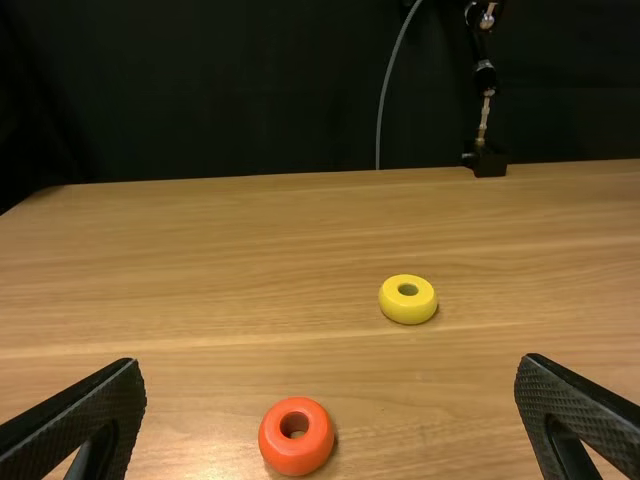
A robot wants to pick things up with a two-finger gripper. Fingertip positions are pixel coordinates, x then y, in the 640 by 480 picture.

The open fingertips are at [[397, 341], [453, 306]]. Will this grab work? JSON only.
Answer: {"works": false, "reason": "slips"}

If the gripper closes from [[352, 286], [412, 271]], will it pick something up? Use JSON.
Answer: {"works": false, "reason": "misses"}

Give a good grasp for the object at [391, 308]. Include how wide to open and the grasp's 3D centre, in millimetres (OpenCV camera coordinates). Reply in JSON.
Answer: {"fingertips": [[365, 300], [449, 311]], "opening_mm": 69, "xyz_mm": [70, 57, 328]}

